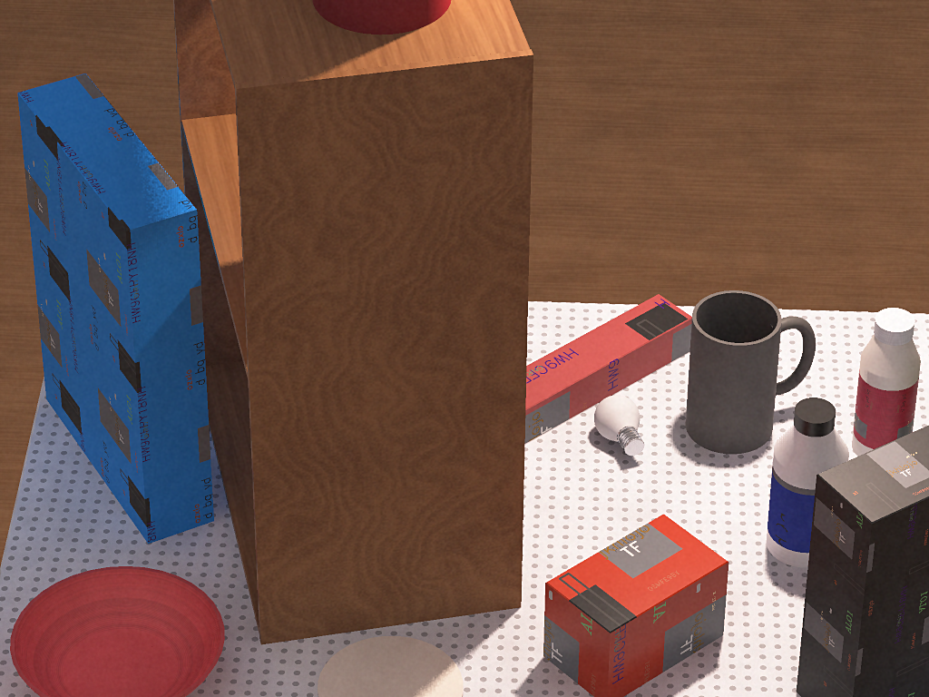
Is the bottle @ (886, 382) more than 3.7 metres from where the picture was taken?
No

Camera distance of pixel (699, 554)? Answer in a sentence.
It's about 2.38 metres away.

Depth reading at the mug @ (738, 369)? Answer in a sentence.
It's about 2.53 metres away.

How far does the camera sit from the box @ (119, 305)? Tell me briefly.
About 2.38 metres from the camera.

Along the viewing direction, how far away is the bowl @ (118, 635)? Answer in a sentence.
Its depth is about 2.41 metres.

How much distance lies between the box @ (119, 305) and the bottle @ (886, 382), point to point? Tell me briefly.
Roughly 0.59 metres in a straight line.

What's the range from the camera to pixel (210, 489)? Answer in a sentence.
It's about 2.50 metres away.

